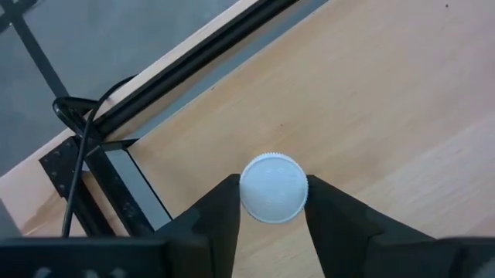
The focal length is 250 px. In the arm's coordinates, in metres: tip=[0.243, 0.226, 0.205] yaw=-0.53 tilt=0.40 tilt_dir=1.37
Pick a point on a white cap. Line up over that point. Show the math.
White cap: pixel (274, 181)
Going straight down, the gripper lands at: (272, 184)
Gap right in the image ≈ 0.002 m
Gap up in the image ≈ 0.003 m
Image right, in the arm's axes = (cos(yaw), sin(yaw)) = (cos(-0.53), sin(-0.53)) = (0.863, -0.506)
Image up, in the arm's axes = (-sin(yaw), cos(yaw)) = (0.506, 0.863)
Move = gap right × image right + gap up × image up = 0.002 × (0.863, -0.506) + 0.003 × (0.506, 0.863) = (0.003, 0.002) m
Goal = tip + move = (0.243, 0.226) + (0.003, 0.002) = (0.246, 0.228) m
Length of the move = √(0.003² + 0.002²) = 0.004 m
Lined up before the move (within 0.02 m)? 0.004 < 0.02, so yes
